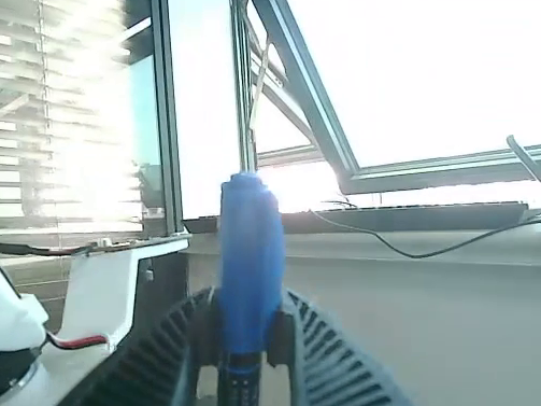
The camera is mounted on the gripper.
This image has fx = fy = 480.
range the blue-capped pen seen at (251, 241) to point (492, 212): 34.9 centimeters
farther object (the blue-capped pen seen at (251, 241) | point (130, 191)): Point (130, 191)
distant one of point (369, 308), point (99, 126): Point (99, 126)
